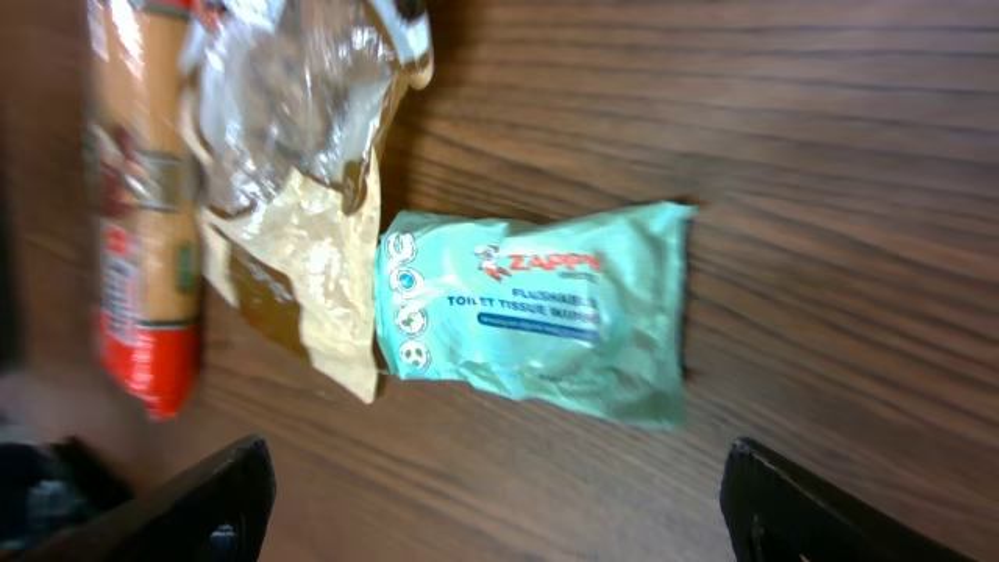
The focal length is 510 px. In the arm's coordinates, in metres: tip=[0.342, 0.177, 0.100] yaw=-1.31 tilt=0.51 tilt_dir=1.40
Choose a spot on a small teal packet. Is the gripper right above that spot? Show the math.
Small teal packet: at (533, 311)
Going straight down, the gripper lands at: (615, 331)
Offset right in the image: about -0.029 m
Offset up in the image: about 0.003 m
Image right, in the arm's axes = (cos(yaw), sin(yaw)) = (cos(-1.31), sin(-1.31)) = (0.258, -0.966)
Image up, in the arm's axes = (-sin(yaw), cos(yaw)) = (0.966, 0.258)
Move = offset right * image right + offset up * image up = -0.029 * (0.258, -0.966) + 0.003 * (0.966, 0.258) = (-0.005, 0.029) m
Goal = tip + move = (0.342, 0.177) + (-0.005, 0.029) = (0.337, 0.206) m
Distance to move = sqrt((-0.005)^2 + 0.029^2) = 0.029 m
Lined up (within 0.02 m)? 0.029 >= 0.02, so no
